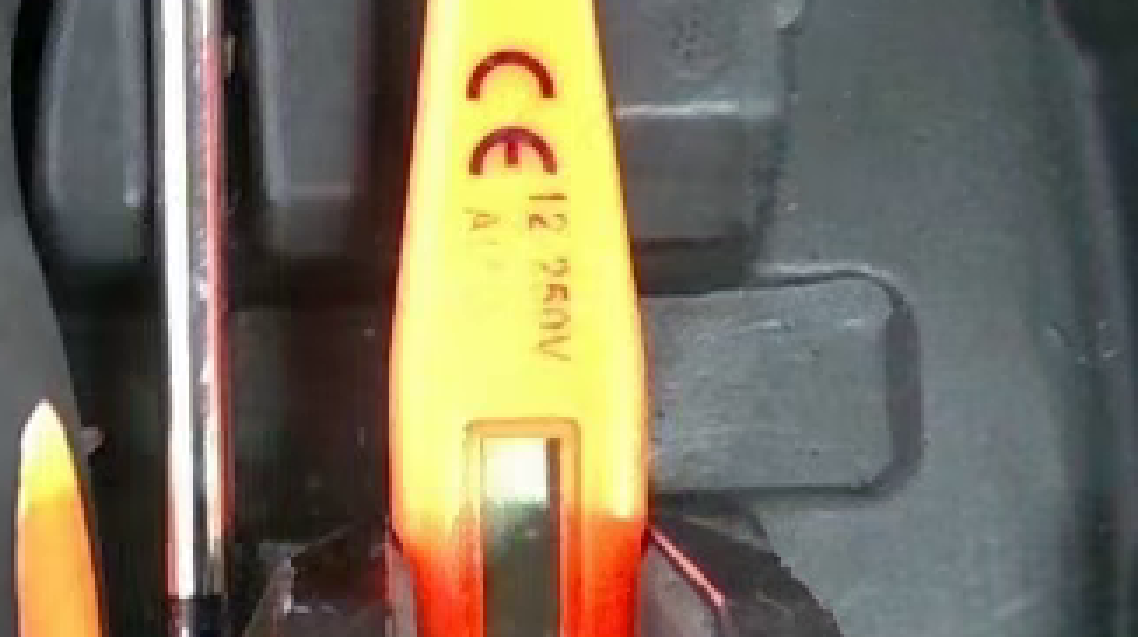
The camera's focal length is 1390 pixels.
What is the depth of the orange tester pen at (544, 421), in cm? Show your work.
True size ≈ 1.7 cm
Opposite edges: (390, 421), (646, 421)
Apparent size = 646 − 390 = 256 px
Distance from the camera = focal length × true size ÷ apparent size = 1390 × 1.7 ÷ 256 = 9.2 cm
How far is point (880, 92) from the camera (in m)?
0.118
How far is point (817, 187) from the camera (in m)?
0.117
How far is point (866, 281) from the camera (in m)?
0.118
